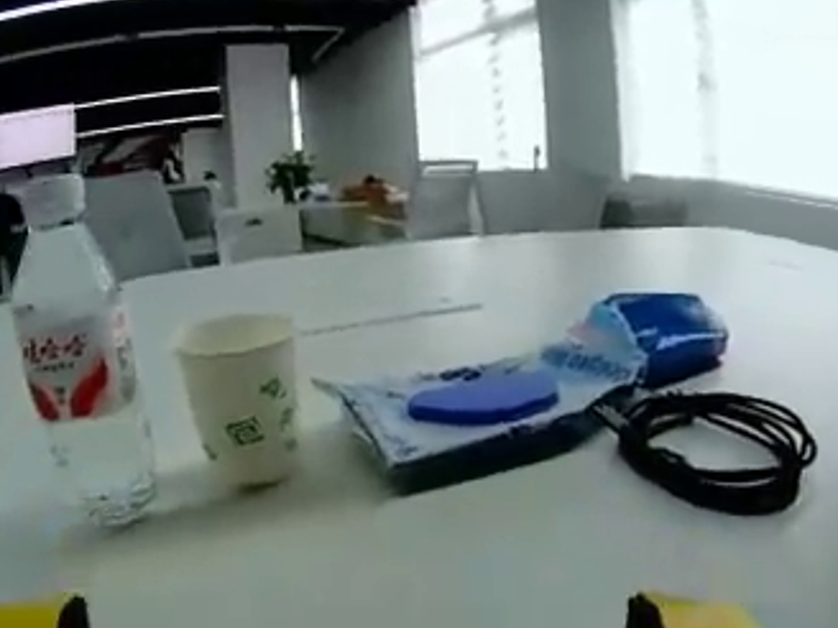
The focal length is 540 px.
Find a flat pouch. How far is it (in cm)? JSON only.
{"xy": [476, 412], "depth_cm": 32.2}
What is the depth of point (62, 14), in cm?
351.4
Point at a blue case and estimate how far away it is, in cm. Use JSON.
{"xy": [657, 330], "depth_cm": 42.5}
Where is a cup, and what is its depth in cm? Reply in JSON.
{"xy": [241, 399], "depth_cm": 26.4}
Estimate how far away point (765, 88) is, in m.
1.664
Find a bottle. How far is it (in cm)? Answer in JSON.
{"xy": [85, 368], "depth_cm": 22.4}
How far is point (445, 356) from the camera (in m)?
0.486
